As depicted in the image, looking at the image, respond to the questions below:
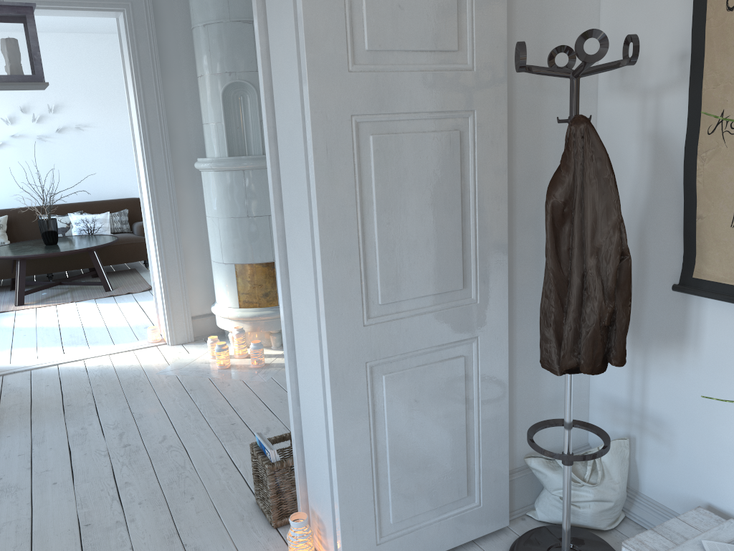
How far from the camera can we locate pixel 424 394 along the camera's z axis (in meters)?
2.03

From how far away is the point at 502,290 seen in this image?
2.10m

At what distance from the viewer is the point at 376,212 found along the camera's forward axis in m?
1.83

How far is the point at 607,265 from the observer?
1727 millimetres

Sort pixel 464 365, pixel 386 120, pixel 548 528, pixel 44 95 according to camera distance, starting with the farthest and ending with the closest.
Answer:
1. pixel 44 95
2. pixel 548 528
3. pixel 464 365
4. pixel 386 120

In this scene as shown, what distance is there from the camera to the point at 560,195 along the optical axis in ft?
5.70

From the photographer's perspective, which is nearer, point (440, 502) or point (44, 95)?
point (440, 502)

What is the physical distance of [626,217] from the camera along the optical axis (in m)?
2.23

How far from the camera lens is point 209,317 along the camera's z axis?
484 centimetres

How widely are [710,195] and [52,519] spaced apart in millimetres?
2679

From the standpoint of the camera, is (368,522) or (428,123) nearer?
(428,123)

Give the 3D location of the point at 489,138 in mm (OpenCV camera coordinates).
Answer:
(381, -462, 1970)

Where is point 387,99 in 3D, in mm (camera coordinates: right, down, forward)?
(57, -527, 1784)

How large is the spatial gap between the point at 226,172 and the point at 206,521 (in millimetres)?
2409

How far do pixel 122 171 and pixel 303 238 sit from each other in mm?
6961

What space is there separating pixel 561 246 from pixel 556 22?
834mm

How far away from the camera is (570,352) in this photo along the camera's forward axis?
1.81 meters

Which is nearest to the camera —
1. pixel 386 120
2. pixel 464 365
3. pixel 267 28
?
pixel 386 120

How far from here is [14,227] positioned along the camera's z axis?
24.2 ft

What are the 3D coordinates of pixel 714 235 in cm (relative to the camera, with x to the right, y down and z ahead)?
(105, -16, 192)

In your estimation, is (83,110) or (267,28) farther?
(83,110)

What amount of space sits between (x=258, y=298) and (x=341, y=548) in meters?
2.59

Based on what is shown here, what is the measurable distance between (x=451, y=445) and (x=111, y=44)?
7446 millimetres
